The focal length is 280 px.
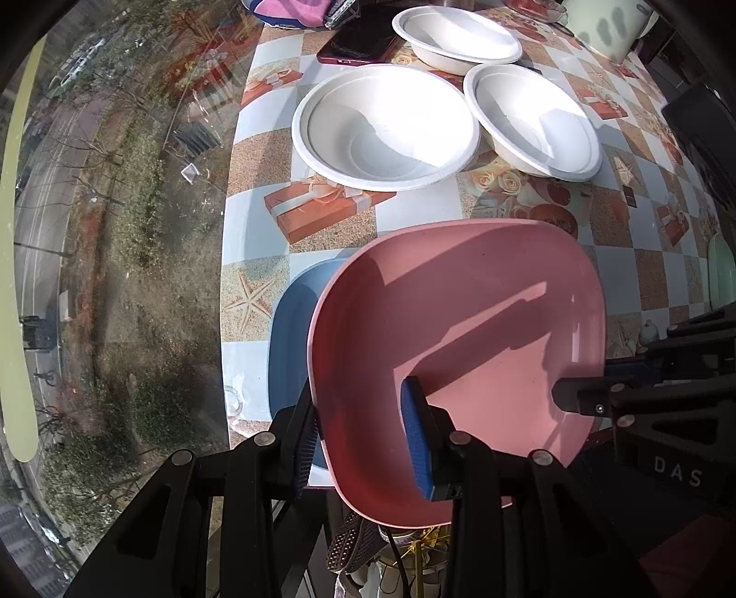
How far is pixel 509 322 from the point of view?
12.6cm

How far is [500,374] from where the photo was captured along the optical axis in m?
0.128

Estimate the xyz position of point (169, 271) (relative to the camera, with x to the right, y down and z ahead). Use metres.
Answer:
(-0.713, -0.154, 0.864)

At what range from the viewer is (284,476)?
2.52 inches

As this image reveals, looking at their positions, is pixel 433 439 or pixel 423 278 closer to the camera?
pixel 433 439

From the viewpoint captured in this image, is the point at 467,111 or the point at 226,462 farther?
the point at 467,111

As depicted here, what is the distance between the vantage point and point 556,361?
0.124m

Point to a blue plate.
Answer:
[294,331]

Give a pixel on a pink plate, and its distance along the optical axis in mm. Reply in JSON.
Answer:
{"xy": [483, 331], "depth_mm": 127}

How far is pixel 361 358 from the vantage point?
12.5 cm

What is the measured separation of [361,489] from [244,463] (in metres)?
0.069

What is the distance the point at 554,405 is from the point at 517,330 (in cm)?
5.1

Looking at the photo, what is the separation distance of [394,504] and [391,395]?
55 millimetres

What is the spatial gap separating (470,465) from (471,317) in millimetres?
77

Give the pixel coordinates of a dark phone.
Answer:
[359,41]

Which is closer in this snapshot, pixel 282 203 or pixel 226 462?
pixel 226 462

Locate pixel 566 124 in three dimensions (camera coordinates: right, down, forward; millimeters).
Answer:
(141, -130, 123)

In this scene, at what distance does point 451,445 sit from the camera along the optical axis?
0.240 feet

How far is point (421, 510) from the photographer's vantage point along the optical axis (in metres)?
0.108

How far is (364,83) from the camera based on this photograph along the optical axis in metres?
0.134
